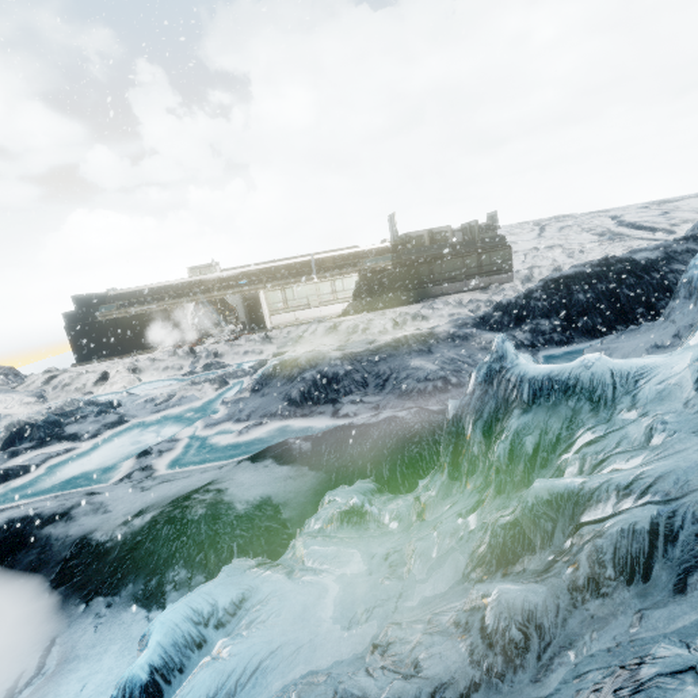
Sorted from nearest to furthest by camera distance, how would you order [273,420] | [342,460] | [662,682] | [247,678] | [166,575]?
[662,682]
[247,678]
[166,575]
[342,460]
[273,420]

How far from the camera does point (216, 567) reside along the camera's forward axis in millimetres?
6911

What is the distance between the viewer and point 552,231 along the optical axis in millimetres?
50393

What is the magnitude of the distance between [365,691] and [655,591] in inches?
83.5

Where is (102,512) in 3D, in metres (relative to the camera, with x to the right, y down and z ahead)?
(-5.48, 3.67, 9.52)

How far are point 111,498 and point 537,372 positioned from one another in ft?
33.0

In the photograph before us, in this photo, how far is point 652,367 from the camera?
12.5 feet

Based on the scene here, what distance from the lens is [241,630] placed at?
4.97 m

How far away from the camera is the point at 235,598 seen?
541 cm

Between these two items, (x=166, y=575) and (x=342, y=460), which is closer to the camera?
(x=166, y=575)

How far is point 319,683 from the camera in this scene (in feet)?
12.2

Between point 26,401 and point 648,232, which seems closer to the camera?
point 26,401

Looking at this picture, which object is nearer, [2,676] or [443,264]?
[2,676]

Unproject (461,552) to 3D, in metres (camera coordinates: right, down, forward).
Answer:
(1.09, 1.97, 4.04)

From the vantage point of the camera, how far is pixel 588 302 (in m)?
18.8

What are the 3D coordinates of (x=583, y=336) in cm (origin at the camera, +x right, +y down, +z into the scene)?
(957, -45, 1758)

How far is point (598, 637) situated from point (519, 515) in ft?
3.32

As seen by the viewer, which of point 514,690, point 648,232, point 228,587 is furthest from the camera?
point 648,232

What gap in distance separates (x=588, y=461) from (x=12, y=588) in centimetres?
1001

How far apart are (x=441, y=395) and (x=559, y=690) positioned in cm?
1105

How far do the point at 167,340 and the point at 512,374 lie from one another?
30.9 metres

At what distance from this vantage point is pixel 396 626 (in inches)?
146

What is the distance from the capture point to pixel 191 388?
20.4 metres
